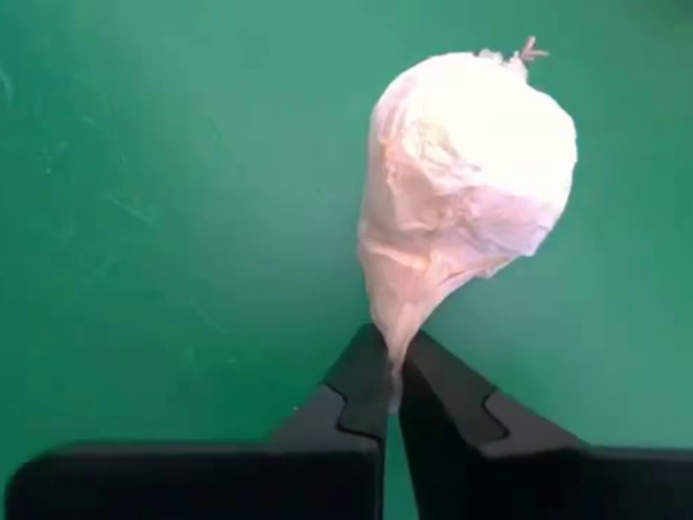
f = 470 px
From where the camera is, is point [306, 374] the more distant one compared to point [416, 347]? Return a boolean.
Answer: True
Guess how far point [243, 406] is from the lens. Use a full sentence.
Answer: From the viewpoint of this photo, point [243, 406] is 14.5 centimeters away.
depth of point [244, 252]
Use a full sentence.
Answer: Point [244, 252] lies at roughly 15.1 centimeters from the camera.
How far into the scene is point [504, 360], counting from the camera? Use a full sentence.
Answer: The z-distance from the camera to point [504, 360] is 14.4 centimeters.
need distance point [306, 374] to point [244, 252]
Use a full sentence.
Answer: The vector from point [306, 374] to point [244, 252] has a length of 4.3 centimeters.
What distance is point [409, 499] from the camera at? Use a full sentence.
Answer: From the viewpoint of this photo, point [409, 499] is 14.0 centimeters away.
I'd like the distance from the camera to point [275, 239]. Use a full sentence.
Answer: Point [275, 239] sits 15.1 centimeters from the camera.
